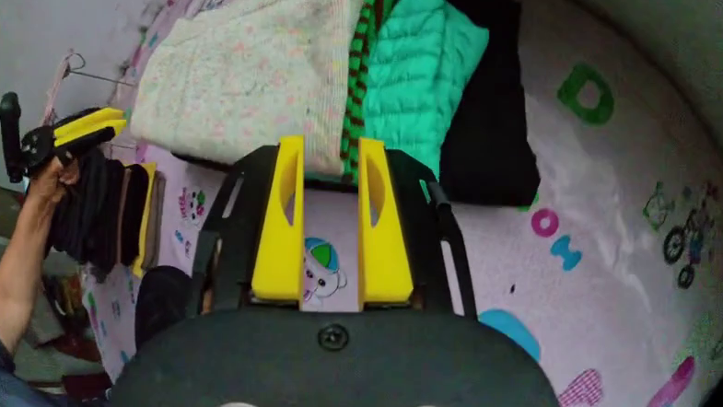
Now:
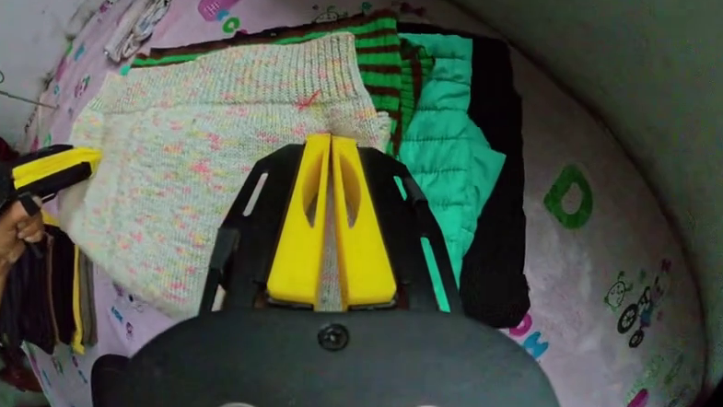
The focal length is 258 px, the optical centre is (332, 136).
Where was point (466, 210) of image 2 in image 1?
[448, 64]
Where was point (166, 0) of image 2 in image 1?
out of view
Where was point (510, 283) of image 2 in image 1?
[514, 149]
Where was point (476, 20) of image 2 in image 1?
out of view
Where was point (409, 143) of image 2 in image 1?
[396, 19]
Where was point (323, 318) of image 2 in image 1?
on the gripper
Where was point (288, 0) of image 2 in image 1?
out of view
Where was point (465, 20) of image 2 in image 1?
out of view
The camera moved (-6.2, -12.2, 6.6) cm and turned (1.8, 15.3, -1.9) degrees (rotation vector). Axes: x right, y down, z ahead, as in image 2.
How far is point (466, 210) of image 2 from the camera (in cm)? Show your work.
In image 1: (448, 64)
Lens distortion: too large to triangulate
Estimated depth ≈ 19.4 cm
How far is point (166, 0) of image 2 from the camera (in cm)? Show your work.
In image 1: out of view, so can't triangulate
Estimated depth ≈ 57.1 cm
